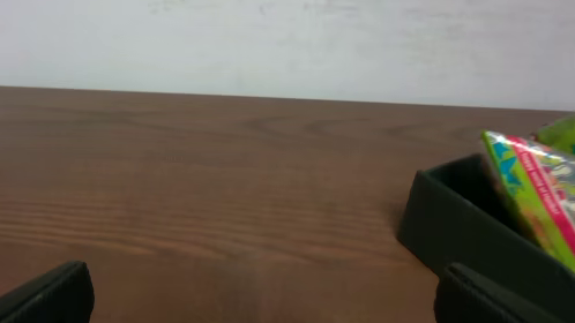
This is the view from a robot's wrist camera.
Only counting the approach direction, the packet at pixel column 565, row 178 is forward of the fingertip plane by 13.7 cm.
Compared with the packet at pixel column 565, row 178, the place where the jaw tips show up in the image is lower.
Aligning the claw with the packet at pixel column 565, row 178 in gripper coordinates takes 19.7 cm to the right and 5.0 cm down.
